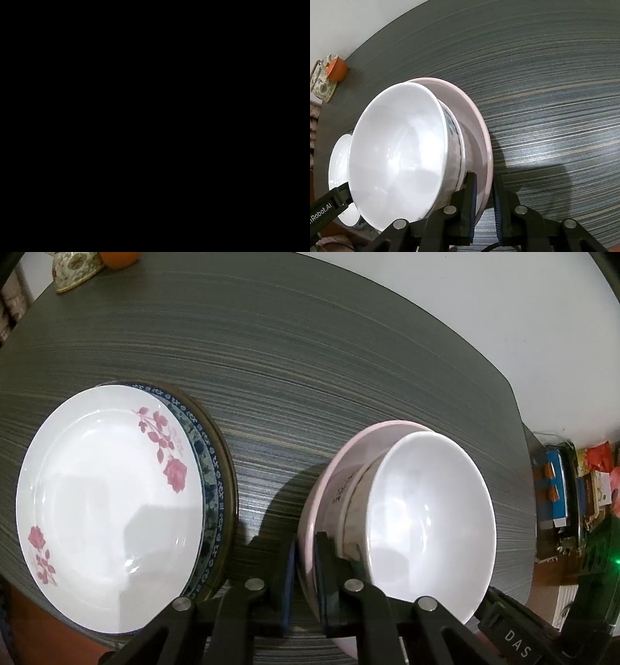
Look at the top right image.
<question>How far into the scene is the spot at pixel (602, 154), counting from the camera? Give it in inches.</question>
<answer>4.3 in.</answer>
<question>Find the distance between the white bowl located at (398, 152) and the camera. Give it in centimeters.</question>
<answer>13.5 cm.</answer>
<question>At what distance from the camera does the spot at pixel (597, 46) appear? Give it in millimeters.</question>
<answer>138 mm.</answer>
